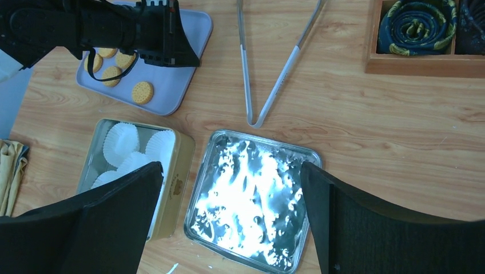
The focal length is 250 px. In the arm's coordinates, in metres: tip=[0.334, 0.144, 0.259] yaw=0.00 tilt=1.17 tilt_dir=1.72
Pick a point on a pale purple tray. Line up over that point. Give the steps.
Pale purple tray: pixel (170, 79)
Where the gripper would land: (288, 191)
Offset right in the picture ≈ -0.218 m
Offset up in the picture ≈ 0.218 m
Picture right, in the arm's axes = (cos(yaw), sin(yaw)) = (cos(0.00), sin(0.00)) = (1.000, 0.000)
Picture up, in the arm's axes = (-sin(yaw), cos(yaw)) = (0.000, 1.000)
Move = offset right × picture right + offset up × picture up = -0.218 × (1.000, 0.000) + 0.218 × (0.000, 1.000) = (-0.218, 0.218) m
New position = tip + move = (0.334, 0.144) + (-0.218, 0.218) = (0.116, 0.362) m
Length of the move = √((-0.218)² + 0.218²) = 0.308 m
Lined up already (within 0.02 m)? 0.308 ≥ 0.02, so no
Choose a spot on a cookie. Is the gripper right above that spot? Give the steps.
Cookie: pixel (142, 92)
Where the gripper would land: (288, 191)
Offset right in the picture ≈ -0.285 m
Offset up in the picture ≈ 0.200 m
Picture right, in the arm's axes = (cos(yaw), sin(yaw)) = (cos(0.00), sin(0.00)) = (1.000, 0.000)
Picture up, in the arm's axes = (-sin(yaw), cos(yaw)) = (0.000, 1.000)
Move = offset right × picture right + offset up × picture up = -0.285 × (1.000, 0.000) + 0.200 × (0.000, 1.000) = (-0.285, 0.200) m
New position = tip + move = (0.334, 0.144) + (-0.285, 0.200) = (0.049, 0.344) m
Length of the move = √((-0.285)² + 0.200²) = 0.348 m
Lined up (within 0.02 m)? 0.348 ≥ 0.02, so no
